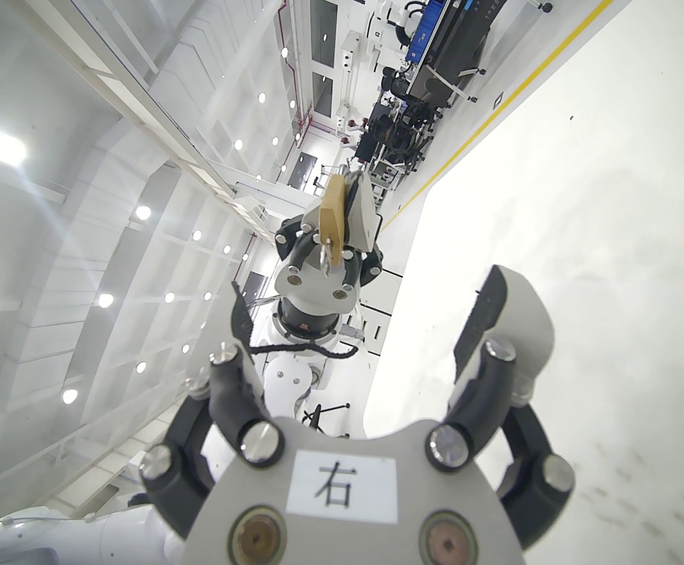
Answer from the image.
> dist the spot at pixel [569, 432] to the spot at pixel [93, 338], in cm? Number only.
478.3
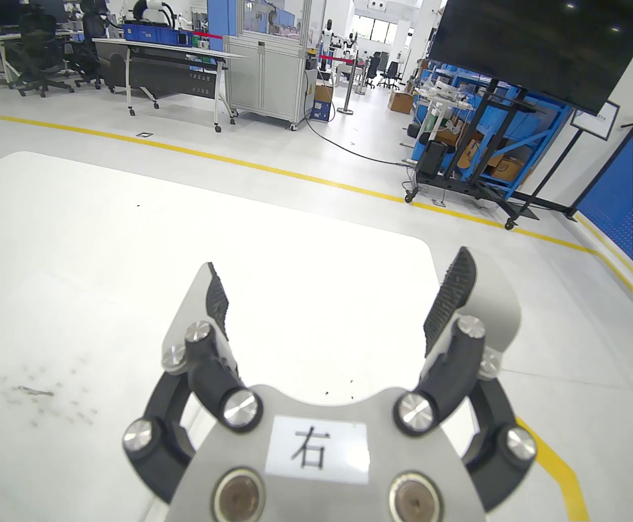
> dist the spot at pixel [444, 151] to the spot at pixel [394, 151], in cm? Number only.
110.1
